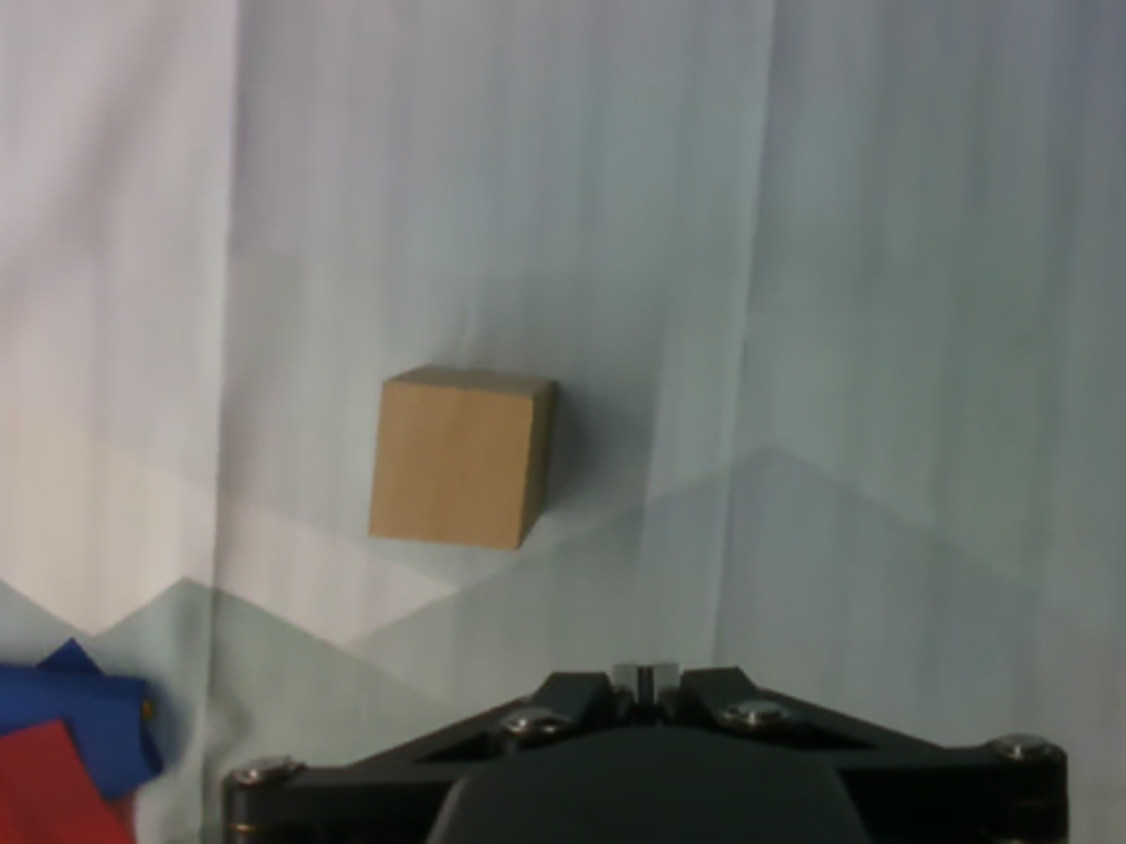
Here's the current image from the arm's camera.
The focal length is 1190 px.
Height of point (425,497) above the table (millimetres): 56
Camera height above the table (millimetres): 488
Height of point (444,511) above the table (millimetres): 56
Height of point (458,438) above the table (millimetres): 56
